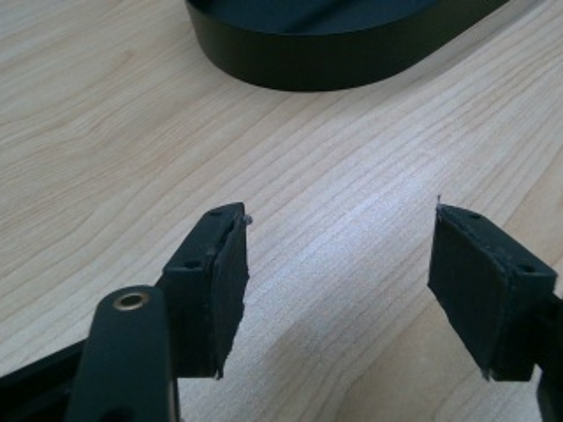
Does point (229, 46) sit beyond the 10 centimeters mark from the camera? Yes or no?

yes

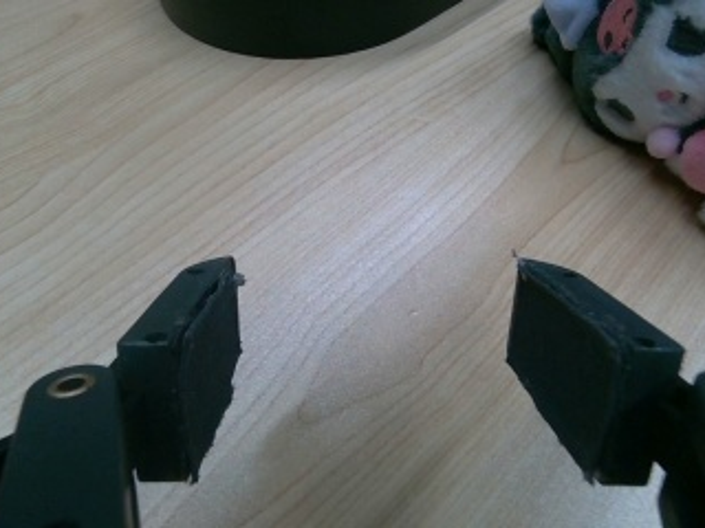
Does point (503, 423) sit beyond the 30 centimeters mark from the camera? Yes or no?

no

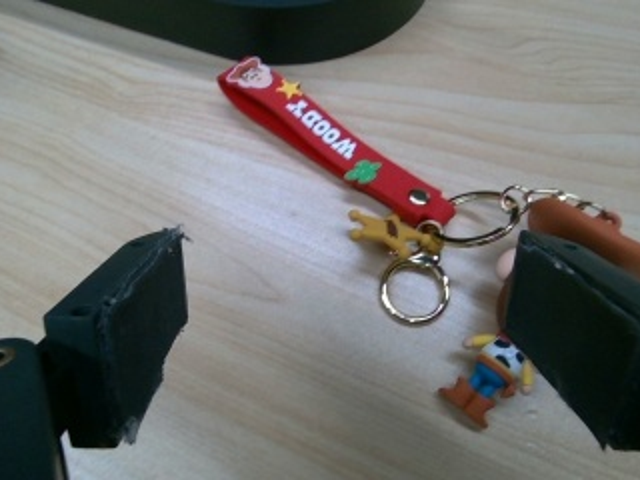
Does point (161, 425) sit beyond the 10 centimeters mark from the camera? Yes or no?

yes

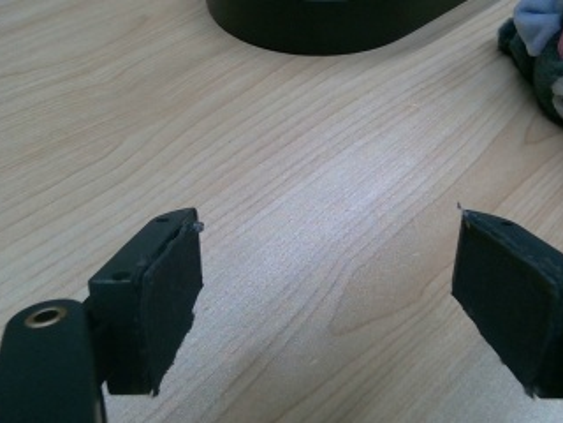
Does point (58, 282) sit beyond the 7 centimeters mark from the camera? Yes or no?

yes

